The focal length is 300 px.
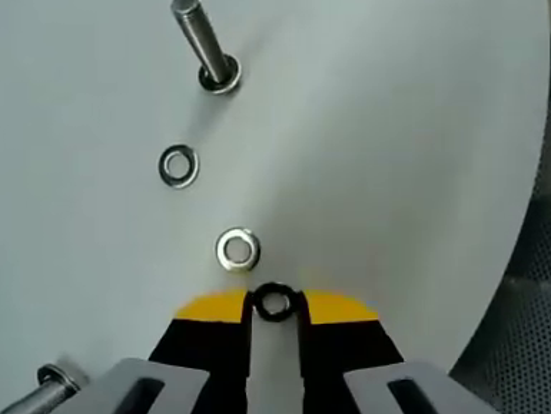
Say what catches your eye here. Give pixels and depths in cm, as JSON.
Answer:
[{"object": "bright metal washer", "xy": [239, 247], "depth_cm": 13.3}, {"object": "dark washer", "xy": [272, 304], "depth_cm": 13.3}, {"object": "bench", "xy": [395, 23], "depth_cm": 12.9}, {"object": "threaded stud", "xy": [201, 37], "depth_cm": 8.6}]

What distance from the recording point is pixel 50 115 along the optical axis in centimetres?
13.6

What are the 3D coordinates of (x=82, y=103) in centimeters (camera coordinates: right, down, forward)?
(-10.7, -5.3, 13.5)

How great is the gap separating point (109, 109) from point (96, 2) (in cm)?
8.2

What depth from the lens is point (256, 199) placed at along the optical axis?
13.3 cm

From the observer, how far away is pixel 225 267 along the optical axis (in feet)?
0.432

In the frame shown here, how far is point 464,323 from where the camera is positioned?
5.08 inches

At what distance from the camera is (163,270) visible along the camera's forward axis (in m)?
0.134

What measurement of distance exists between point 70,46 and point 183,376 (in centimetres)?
18.5

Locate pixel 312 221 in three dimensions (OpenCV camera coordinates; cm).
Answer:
(1.6, 0.6, 13.2)

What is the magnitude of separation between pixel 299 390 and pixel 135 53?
193mm

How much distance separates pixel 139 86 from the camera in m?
0.134

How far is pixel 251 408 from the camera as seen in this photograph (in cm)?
13.4

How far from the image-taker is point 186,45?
133 millimetres

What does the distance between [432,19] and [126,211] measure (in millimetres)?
192

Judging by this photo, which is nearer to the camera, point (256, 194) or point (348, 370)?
point (348, 370)

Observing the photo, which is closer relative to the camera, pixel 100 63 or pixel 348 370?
pixel 348 370
